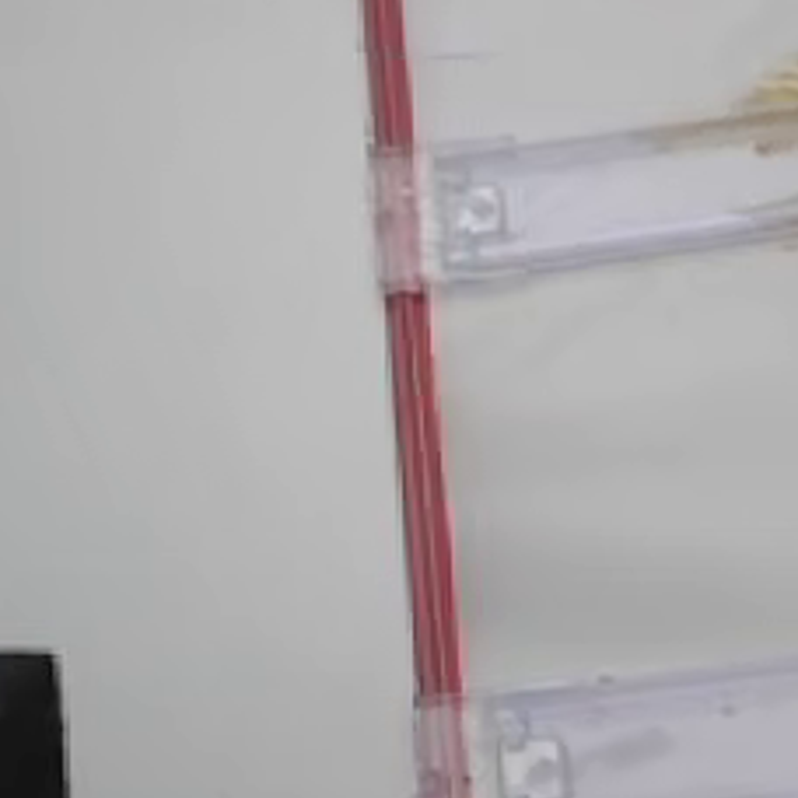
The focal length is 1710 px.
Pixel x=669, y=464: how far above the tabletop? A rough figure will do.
0 millimeters.

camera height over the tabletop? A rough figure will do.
385 millimeters.

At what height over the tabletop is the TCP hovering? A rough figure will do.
262 millimeters.

